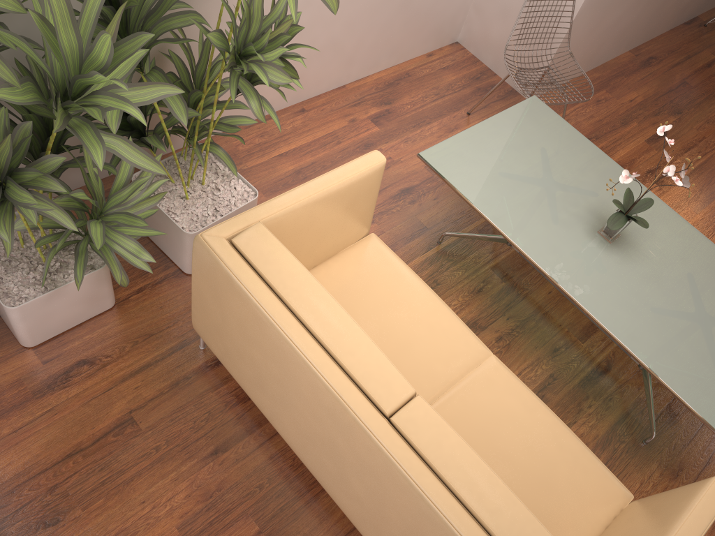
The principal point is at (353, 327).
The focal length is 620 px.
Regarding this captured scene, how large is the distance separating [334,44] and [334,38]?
4cm

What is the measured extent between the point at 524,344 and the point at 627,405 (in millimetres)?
588

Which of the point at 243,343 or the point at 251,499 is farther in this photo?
the point at 251,499

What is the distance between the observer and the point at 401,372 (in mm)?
2410

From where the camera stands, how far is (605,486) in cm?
234

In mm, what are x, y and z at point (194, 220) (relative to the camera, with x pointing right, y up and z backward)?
(-707, 481, -2751)

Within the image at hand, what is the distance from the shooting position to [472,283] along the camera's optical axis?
3284mm

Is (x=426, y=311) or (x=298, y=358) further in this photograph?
(x=426, y=311)

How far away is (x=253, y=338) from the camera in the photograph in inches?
83.5

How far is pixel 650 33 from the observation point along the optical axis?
16.4 ft

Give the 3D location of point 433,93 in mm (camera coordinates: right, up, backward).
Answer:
(533, 1556, -4083)

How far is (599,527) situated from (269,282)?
4.88 ft

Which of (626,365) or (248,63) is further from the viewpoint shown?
(626,365)

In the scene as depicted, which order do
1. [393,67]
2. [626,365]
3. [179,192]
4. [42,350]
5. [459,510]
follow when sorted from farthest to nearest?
[393,67]
[626,365]
[179,192]
[42,350]
[459,510]

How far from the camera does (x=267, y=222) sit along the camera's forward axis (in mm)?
2182

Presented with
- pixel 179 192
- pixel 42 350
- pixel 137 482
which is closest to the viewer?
pixel 137 482

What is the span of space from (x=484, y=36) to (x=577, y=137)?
59.2 inches

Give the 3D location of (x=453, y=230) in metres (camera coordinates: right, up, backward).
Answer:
(0.56, 0.55, -3.46)

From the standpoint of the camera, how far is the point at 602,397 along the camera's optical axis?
3076mm

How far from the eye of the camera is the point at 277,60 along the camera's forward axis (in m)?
2.23

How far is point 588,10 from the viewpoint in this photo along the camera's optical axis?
12.5 ft

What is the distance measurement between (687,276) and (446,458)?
5.77 feet

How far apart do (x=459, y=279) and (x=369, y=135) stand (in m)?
1.11
